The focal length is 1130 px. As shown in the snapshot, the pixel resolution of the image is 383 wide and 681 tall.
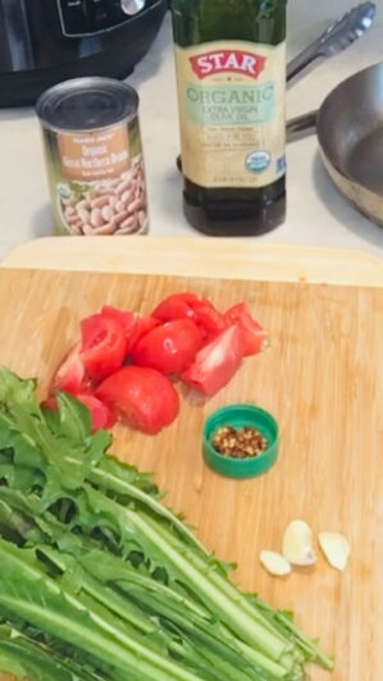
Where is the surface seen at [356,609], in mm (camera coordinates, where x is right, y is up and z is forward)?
(89, -145, 623)

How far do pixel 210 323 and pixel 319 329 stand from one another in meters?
0.08

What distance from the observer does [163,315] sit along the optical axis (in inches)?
31.2

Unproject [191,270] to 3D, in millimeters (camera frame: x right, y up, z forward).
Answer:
(0, 53, 847)

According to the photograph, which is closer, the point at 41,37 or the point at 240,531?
the point at 240,531

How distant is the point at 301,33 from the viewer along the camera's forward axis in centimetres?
114

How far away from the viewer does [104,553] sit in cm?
63

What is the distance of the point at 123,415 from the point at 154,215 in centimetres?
23

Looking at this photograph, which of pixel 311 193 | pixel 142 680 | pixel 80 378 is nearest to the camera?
pixel 142 680

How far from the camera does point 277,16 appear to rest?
77 cm

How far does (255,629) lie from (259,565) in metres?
0.06

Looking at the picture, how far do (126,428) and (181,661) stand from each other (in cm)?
18

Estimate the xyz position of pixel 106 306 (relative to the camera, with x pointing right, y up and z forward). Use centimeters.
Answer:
(-6, 2, 81)

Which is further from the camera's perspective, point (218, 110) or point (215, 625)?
point (218, 110)

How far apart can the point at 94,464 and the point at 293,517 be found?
0.12 meters

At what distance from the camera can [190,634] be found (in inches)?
23.8

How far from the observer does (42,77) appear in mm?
989

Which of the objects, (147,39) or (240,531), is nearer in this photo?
(240,531)

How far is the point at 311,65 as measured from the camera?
1080 mm

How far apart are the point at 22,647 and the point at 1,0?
0.56 metres

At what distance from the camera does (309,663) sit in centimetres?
60

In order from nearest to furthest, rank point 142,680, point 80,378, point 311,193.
point 142,680, point 80,378, point 311,193

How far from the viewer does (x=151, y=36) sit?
1051 mm
